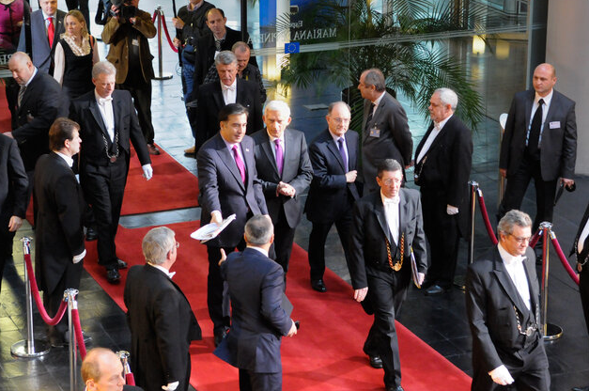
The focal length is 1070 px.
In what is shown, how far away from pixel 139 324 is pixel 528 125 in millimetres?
4583

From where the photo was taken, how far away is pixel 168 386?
6164mm

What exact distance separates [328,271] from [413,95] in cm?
276

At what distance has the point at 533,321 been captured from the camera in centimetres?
622

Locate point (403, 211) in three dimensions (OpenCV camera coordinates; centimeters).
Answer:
(73, 10, 716)

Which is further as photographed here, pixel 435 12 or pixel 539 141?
pixel 435 12

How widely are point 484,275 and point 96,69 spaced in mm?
4080

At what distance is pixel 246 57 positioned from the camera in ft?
32.8

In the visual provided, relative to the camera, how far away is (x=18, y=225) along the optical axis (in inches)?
323

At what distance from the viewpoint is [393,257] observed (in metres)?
7.14

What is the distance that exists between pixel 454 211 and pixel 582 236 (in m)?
1.63

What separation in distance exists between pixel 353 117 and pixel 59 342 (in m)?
4.45

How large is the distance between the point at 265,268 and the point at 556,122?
4078 mm

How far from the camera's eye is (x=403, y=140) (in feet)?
29.4

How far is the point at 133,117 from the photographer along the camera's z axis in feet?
29.5

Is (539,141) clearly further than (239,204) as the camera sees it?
Yes

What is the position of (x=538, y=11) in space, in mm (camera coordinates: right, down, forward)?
(2772, -2084, 12133)

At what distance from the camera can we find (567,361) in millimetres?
7829

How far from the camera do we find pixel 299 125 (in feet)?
37.5

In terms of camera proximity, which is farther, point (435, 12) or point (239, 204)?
point (435, 12)

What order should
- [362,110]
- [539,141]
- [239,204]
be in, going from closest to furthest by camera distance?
[239,204] < [539,141] < [362,110]

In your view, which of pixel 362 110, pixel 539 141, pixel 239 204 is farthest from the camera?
pixel 362 110

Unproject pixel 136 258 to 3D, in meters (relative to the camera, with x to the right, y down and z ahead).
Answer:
(-1.41, 0.56, 9.63)
